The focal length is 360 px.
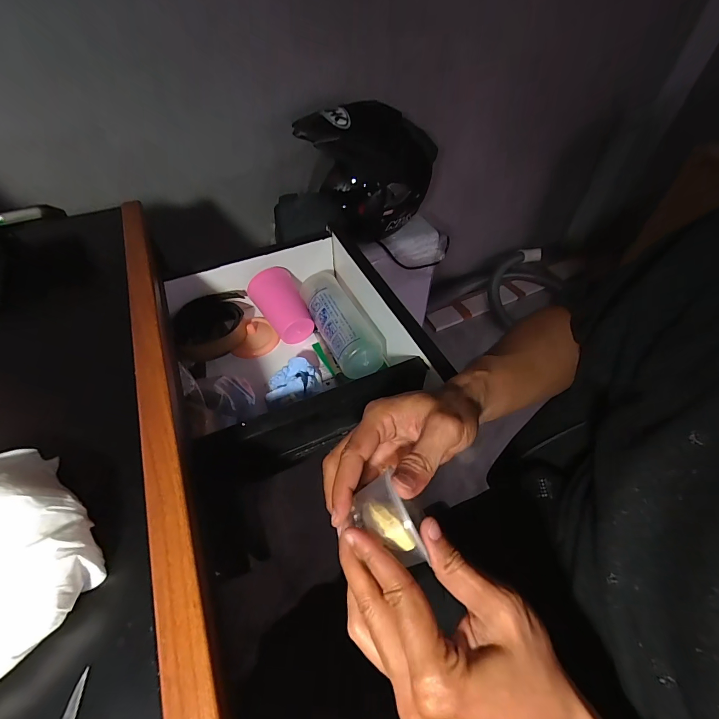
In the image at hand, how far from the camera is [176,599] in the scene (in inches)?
7.85

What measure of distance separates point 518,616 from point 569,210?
165.7 cm

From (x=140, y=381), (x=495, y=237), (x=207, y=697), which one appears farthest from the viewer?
(x=495, y=237)

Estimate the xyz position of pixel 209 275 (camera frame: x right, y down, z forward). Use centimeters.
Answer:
(-21.7, -12.1, 51.4)

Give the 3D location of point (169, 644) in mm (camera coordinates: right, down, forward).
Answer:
(-100, 150, 187)

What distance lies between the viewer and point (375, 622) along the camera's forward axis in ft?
0.678

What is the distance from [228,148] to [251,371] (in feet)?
2.091

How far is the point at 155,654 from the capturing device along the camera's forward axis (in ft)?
0.615

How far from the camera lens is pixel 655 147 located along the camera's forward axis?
133.5 centimetres

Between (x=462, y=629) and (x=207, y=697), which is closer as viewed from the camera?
(x=207, y=697)

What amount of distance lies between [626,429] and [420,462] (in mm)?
153

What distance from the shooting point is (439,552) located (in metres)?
0.219

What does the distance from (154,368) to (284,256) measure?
11.71 inches

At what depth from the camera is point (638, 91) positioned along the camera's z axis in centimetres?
112.5

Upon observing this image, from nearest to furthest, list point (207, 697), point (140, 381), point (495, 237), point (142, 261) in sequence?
point (207, 697), point (140, 381), point (142, 261), point (495, 237)

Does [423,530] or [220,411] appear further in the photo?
[220,411]

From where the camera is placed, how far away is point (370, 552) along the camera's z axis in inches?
8.37

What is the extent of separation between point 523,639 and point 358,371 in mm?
319

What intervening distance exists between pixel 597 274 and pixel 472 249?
58.5 centimetres

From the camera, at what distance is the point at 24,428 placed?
1.338 ft

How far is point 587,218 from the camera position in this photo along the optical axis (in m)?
1.519

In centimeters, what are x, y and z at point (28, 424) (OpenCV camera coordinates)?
(-38.2, 7.6, 41.0)

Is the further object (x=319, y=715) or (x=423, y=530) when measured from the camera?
(x=319, y=715)
